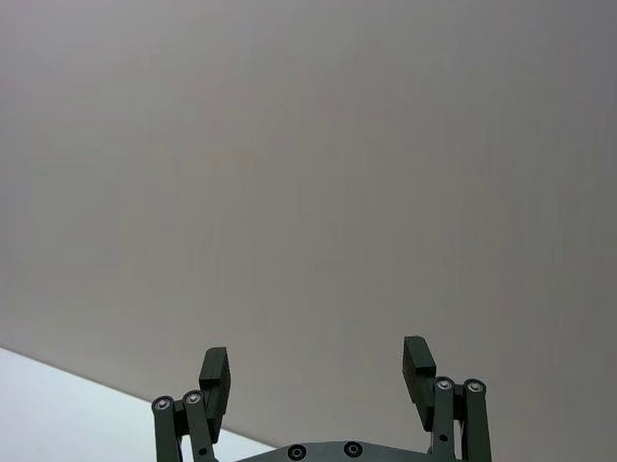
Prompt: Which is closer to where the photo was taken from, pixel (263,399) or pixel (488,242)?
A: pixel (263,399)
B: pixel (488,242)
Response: B: pixel (488,242)

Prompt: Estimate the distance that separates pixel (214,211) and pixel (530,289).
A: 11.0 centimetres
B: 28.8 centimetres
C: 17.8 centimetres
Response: B: 28.8 centimetres

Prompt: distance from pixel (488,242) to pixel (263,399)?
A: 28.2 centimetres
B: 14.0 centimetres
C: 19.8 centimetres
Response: A: 28.2 centimetres

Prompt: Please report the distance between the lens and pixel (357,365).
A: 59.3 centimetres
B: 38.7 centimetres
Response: B: 38.7 centimetres

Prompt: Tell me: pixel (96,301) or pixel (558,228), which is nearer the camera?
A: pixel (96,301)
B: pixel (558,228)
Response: B: pixel (558,228)

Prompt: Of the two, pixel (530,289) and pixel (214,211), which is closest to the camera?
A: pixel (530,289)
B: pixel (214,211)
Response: A: pixel (530,289)

